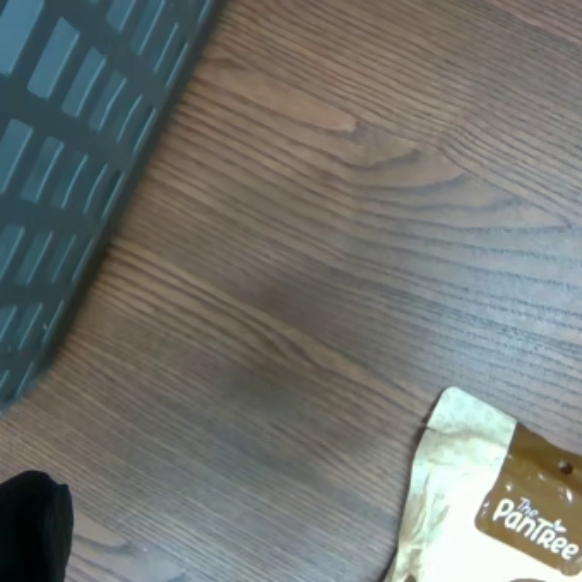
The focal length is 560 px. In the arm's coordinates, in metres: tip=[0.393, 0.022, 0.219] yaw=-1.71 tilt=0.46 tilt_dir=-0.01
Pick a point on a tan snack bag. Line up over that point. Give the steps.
Tan snack bag: at (509, 497)
Spot straight below the gripper: (352, 370)
Offset right in the image ≈ 0.084 m
Offset up in the image ≈ -0.063 m
Image right, in the arm's axes = (cos(yaw), sin(yaw)) = (cos(-1.71), sin(-1.71)) = (-0.139, -0.990)
Image up, in the arm's axes = (-sin(yaw), cos(yaw)) = (0.990, -0.139)
Move = offset right * image right + offset up * image up = 0.084 * (-0.139, -0.990) + (-0.063) * (0.990, -0.139) = (-0.074, -0.074) m
New position = tip + move = (0.393, 0.022) + (-0.074, -0.074) = (0.319, -0.052) m
Length of the move = sqrt((-0.074)^2 + (-0.074)^2) = 0.105 m
Lined up to begin with (within 0.02 m)? 0.105 >= 0.02, so no
